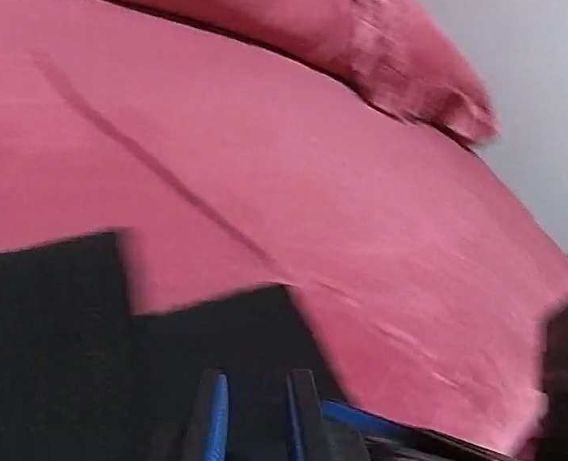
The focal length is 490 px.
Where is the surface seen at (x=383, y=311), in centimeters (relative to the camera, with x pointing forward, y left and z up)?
(50.0, -10.4, -8.4)

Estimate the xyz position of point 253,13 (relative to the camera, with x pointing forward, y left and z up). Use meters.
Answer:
(0.788, 0.049, 0.375)

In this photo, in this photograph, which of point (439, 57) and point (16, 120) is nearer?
point (16, 120)

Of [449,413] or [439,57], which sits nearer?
[449,413]

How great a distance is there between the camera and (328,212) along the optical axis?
0.578 m

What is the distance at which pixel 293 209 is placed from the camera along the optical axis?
1.755ft

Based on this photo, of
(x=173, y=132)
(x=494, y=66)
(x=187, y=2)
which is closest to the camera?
(x=173, y=132)

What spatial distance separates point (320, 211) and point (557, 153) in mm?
1518

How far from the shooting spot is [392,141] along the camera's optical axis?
920 millimetres

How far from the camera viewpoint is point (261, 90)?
73.2 centimetres

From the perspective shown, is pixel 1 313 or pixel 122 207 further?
pixel 122 207

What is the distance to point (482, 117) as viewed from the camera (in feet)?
3.957

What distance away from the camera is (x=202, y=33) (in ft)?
2.586

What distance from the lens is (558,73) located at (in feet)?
5.350

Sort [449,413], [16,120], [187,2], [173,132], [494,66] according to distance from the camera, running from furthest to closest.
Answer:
[494,66] > [187,2] > [173,132] > [449,413] > [16,120]

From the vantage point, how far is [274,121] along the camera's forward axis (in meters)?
0.674

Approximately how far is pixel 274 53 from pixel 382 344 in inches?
25.31

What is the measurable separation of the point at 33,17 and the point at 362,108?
0.649m

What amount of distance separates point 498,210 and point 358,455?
1.112 metres

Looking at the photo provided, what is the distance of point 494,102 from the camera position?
1836 mm

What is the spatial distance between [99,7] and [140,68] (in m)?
0.178

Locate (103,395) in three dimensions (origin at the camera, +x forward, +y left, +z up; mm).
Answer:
(211, 84, -78)

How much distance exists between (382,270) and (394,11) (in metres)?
0.648
